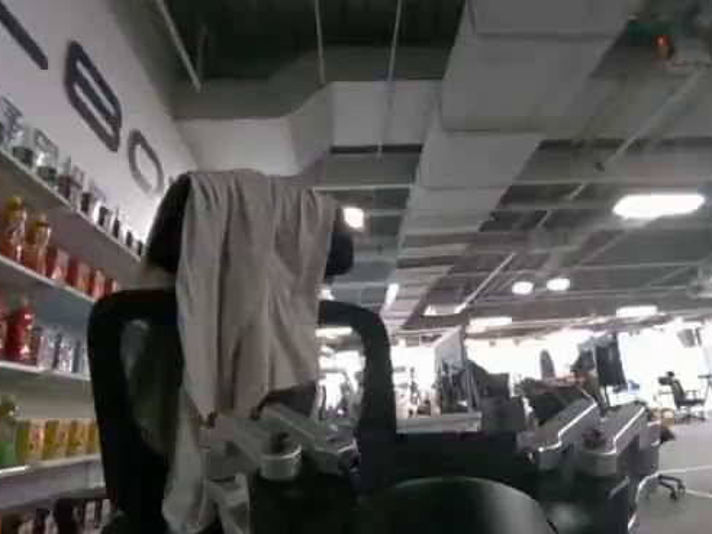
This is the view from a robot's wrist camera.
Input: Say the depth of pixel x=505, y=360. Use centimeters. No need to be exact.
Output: 89 cm.
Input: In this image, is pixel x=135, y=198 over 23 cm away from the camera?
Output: Yes.
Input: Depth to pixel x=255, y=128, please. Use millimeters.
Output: 530 mm.
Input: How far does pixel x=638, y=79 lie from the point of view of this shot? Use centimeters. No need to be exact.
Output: 53 cm.
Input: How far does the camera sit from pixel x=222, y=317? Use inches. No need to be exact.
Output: 3 in.
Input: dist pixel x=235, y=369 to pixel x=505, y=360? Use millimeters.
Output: 888 mm.
